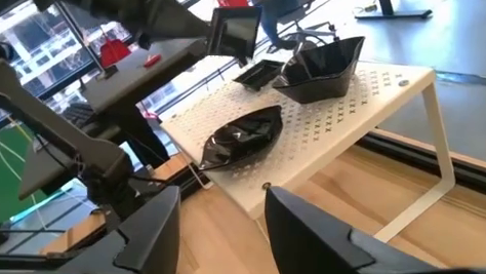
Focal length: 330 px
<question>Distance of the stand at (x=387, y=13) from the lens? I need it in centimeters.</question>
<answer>289.8</answer>
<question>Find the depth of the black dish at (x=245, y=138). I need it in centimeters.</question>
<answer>33.8</answer>
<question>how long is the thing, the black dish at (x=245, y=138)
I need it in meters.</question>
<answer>0.090</answer>
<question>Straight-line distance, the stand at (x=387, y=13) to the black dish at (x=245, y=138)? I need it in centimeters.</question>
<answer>323.8</answer>
